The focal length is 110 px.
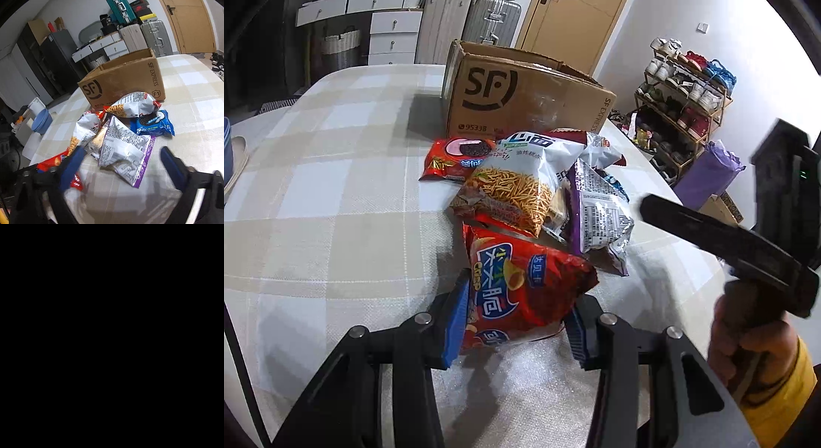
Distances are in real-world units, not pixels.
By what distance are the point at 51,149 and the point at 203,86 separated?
20.19 inches

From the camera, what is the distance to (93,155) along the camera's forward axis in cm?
17.9

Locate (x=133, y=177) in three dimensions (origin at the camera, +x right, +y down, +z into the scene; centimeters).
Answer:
(2.9, 9.6, 13.0)

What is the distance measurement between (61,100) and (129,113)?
263.9cm

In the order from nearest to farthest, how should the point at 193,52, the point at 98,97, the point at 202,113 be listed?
the point at 202,113, the point at 98,97, the point at 193,52

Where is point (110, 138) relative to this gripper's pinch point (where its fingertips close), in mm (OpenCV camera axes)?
(-16, -5, 31)

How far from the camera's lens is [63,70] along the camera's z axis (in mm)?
1956

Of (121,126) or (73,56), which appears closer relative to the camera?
(121,126)

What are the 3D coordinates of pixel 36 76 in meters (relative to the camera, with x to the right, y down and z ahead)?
(-2.186, -1.037, 2.315)

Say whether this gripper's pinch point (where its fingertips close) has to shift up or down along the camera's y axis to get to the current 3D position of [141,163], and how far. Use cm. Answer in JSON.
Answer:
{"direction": "down", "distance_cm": 3.1}

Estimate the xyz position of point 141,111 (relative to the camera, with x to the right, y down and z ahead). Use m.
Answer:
(0.048, -0.001, 0.171)

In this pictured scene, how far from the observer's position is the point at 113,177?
0.152m

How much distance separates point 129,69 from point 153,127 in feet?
0.390

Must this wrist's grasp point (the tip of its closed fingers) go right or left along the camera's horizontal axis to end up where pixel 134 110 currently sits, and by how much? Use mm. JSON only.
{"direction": "right", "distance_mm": 25}

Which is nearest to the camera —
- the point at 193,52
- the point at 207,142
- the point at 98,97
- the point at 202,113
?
the point at 207,142

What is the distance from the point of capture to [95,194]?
0.461 ft

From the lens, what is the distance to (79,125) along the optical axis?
0.179 meters

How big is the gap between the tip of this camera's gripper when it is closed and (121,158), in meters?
0.018

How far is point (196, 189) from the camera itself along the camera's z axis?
0.036 meters

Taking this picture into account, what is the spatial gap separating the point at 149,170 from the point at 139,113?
0.094 meters

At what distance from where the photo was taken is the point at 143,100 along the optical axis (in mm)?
165

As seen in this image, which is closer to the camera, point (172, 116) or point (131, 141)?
point (131, 141)

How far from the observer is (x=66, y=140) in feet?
1.043

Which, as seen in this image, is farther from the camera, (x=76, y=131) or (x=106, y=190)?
(x=76, y=131)

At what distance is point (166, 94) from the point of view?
23.6cm
